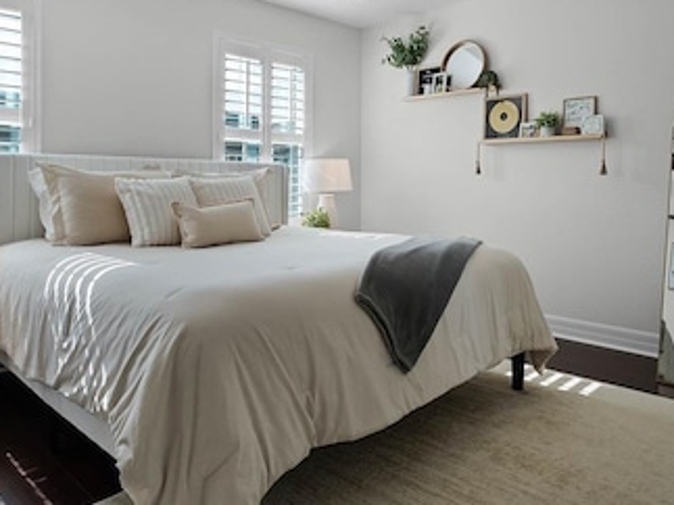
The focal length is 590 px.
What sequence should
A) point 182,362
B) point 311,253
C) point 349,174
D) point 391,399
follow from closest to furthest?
point 182,362, point 391,399, point 311,253, point 349,174

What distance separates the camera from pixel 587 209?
4.15 m

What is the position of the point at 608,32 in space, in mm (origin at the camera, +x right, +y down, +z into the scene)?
(1928, -1563, 3882)

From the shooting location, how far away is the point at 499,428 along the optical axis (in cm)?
274

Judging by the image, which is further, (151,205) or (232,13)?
(232,13)

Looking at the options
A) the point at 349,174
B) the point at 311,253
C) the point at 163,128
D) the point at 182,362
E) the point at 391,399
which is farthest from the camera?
the point at 349,174

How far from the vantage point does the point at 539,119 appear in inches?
165

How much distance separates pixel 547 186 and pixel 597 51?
3.44 feet

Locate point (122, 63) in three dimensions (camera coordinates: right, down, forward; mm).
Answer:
(-1473, -1315, 3995)

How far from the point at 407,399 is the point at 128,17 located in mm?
3254

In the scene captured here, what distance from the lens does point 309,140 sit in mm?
5276

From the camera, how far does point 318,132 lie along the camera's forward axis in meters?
5.32

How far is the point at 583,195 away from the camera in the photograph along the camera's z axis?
416cm

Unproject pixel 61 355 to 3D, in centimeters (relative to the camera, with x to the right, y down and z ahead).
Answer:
(-101, 36, 229)

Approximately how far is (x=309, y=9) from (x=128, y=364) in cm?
394

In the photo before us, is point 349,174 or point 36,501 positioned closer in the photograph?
point 36,501

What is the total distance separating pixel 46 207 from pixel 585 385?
3.12 m

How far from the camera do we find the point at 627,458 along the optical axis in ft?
8.13

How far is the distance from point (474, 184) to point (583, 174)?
0.92 m

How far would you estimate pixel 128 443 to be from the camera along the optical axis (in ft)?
5.57

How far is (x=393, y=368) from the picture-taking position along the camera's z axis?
7.42 ft

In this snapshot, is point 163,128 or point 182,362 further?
point 163,128

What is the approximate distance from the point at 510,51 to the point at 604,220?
1.51 metres
